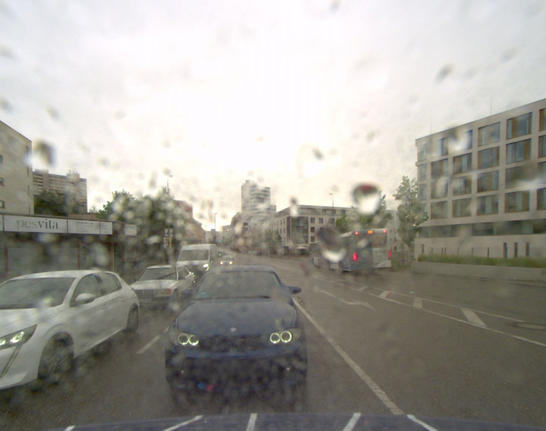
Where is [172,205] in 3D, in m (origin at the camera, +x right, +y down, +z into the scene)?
(-15.60, -1.39, 46.68)

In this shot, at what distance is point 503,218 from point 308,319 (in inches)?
1853

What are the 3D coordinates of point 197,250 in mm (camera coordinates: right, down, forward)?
(-4668, 2132, 18170)

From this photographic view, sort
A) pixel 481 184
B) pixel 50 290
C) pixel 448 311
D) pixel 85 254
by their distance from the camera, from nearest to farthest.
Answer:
1. pixel 50 290
2. pixel 448 311
3. pixel 85 254
4. pixel 481 184

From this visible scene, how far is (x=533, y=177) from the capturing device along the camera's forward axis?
4200cm

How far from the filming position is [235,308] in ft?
13.9

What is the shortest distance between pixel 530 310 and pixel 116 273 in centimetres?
2622

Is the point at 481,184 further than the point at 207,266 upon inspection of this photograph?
Yes

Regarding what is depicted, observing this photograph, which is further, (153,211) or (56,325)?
(153,211)

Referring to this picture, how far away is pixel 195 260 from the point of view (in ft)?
57.4

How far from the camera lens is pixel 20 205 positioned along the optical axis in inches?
1517

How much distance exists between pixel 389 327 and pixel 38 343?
640 centimetres

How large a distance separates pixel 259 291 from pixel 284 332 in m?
1.93

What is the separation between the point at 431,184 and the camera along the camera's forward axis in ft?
172

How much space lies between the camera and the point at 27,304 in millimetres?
4822

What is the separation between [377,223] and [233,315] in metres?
29.5

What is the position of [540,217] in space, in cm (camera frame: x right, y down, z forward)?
(3319, 52, 4086)

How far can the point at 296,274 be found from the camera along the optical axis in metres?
23.7

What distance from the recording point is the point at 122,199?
45.4 metres

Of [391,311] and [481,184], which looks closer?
[391,311]

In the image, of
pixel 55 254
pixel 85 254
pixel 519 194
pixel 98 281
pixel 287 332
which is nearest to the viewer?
pixel 287 332

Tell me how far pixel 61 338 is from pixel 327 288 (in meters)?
12.2

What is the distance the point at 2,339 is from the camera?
3.18 meters
